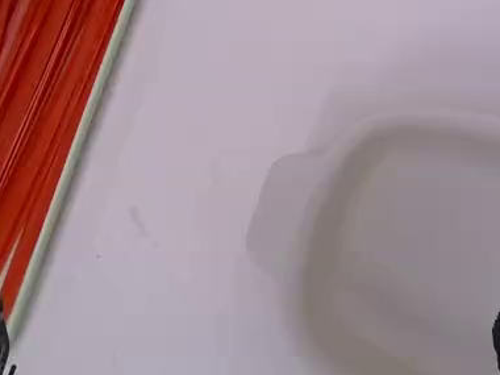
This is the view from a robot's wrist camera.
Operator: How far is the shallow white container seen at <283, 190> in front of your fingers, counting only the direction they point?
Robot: Looks like 142 millimetres.
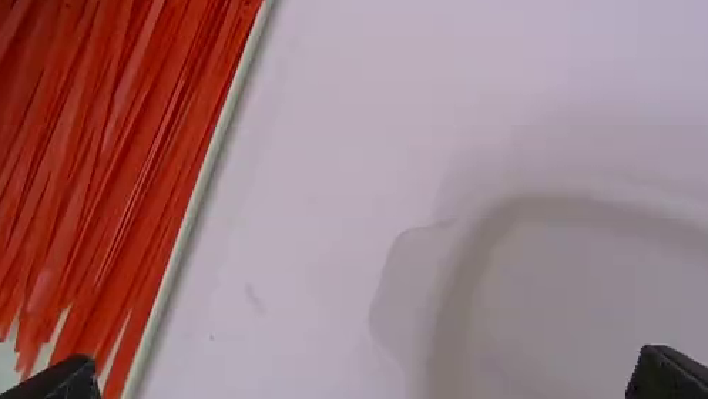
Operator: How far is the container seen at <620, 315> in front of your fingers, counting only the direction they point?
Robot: Looks like 142 millimetres.
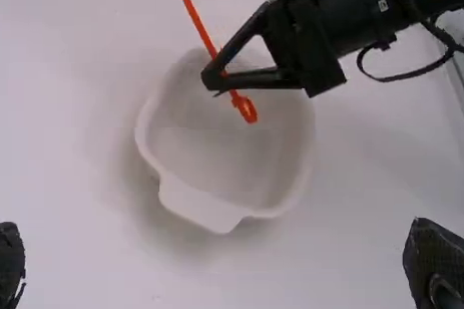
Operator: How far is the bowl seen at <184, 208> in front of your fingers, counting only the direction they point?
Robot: Looks like 133 millimetres.
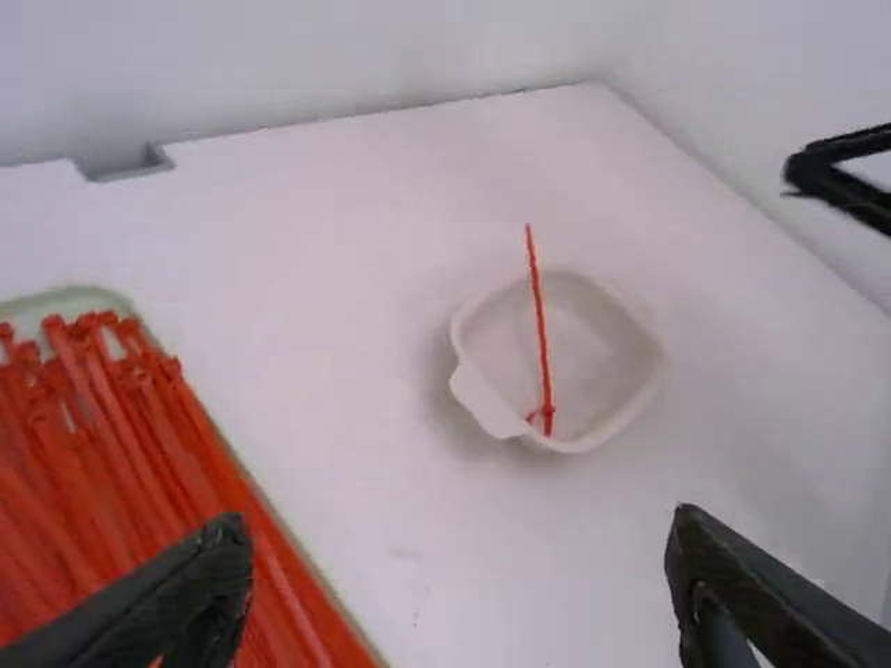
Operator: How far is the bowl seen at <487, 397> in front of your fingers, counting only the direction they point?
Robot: Looks like 237 millimetres.
